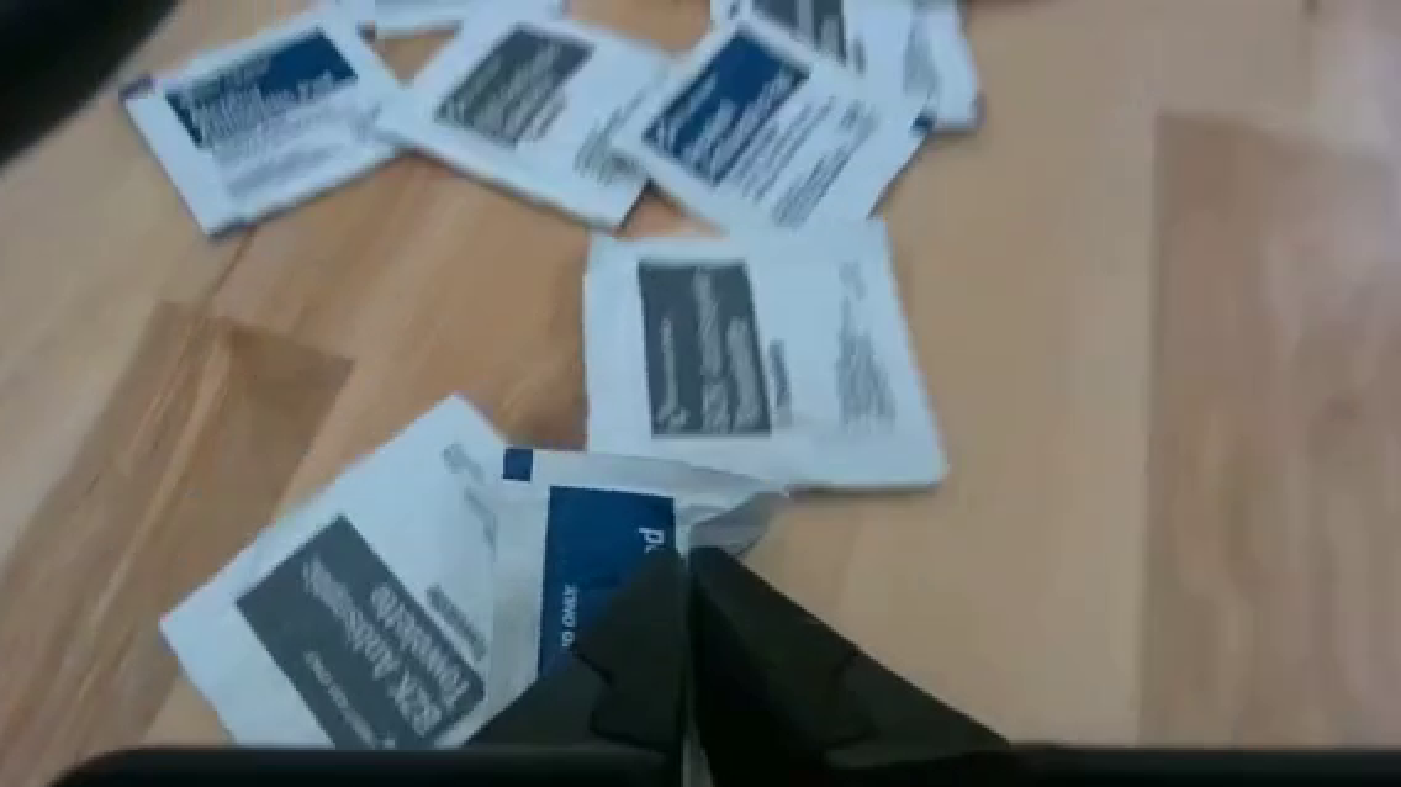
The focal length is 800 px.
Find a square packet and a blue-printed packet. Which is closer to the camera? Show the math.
Square packet: pixel (751, 371), depth ≈ 13.3 cm
Blue-printed packet: pixel (778, 146), depth ≈ 15.8 cm
Comparison: 13.3 < 15.8
Closer: square packet
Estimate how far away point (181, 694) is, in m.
0.109
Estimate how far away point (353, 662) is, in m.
0.110
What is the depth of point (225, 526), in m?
0.121
